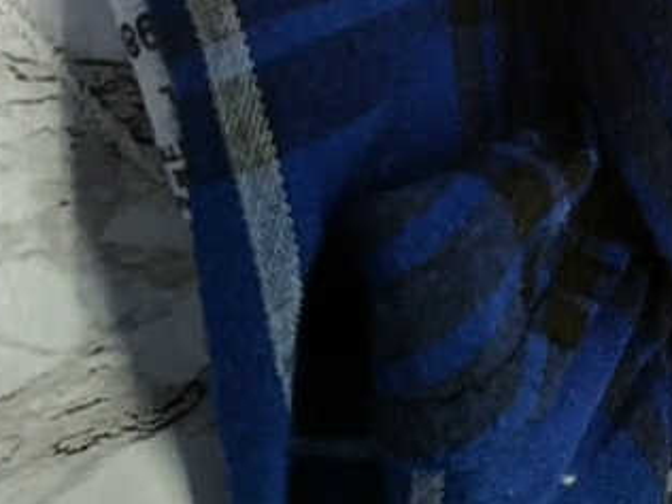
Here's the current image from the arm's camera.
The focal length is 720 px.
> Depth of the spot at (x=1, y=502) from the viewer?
7.2 centimeters
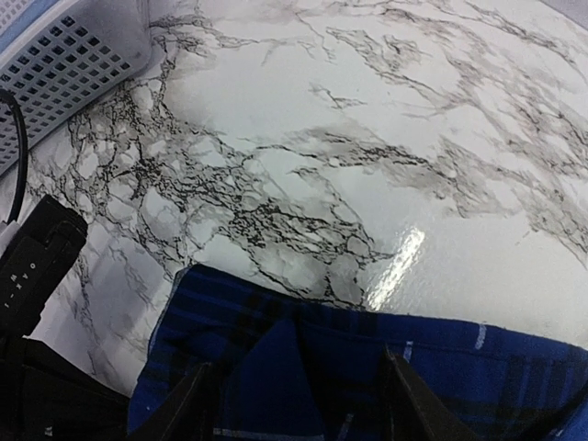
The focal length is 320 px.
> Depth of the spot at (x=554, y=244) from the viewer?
13.2 centimeters
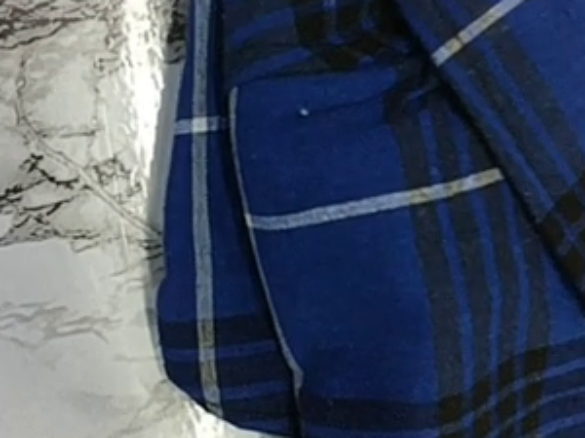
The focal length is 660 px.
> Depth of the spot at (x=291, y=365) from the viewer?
14.0 centimeters
